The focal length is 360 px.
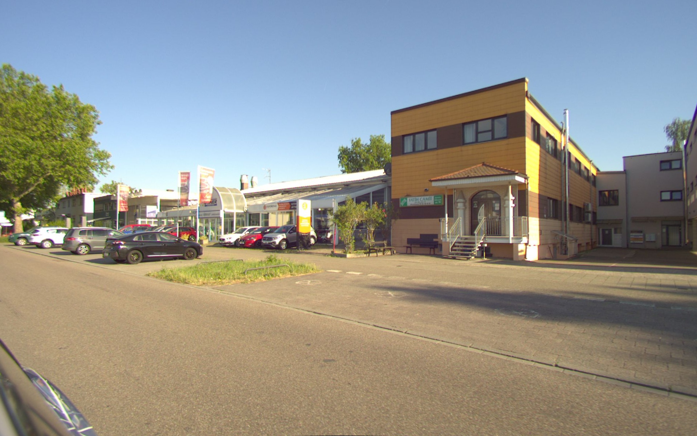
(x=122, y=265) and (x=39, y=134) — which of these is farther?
(x=39, y=134)

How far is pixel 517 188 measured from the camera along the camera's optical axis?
60.5 feet

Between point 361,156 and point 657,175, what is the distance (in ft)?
146

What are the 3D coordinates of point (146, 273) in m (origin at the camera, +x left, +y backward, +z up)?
(6.39, -11.76, -1.77)

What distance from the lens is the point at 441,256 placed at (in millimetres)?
17224

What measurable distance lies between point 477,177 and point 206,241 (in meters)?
21.9

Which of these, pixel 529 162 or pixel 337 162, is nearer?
pixel 529 162

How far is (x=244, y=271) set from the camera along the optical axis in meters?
10.9

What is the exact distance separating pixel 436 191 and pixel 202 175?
1928 centimetres

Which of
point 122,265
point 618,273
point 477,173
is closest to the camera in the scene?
point 618,273

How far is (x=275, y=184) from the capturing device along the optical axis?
144 feet

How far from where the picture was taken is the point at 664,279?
9.61m

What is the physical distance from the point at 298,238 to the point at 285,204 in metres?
6.41

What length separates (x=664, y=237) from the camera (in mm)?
36041

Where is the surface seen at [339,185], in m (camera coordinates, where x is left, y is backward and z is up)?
(0.29, -34.11, 2.91)

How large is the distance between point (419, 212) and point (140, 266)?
15.1 m

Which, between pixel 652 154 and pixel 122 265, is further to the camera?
pixel 652 154

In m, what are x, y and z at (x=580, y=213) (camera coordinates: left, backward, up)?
(-20.72, -31.59, 0.25)

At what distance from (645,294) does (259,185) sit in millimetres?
44762

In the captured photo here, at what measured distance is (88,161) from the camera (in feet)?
136

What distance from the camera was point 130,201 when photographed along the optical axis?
51815 mm

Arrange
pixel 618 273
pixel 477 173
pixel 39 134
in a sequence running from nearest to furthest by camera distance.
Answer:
pixel 618 273, pixel 477 173, pixel 39 134

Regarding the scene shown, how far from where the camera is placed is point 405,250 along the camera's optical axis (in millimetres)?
21926
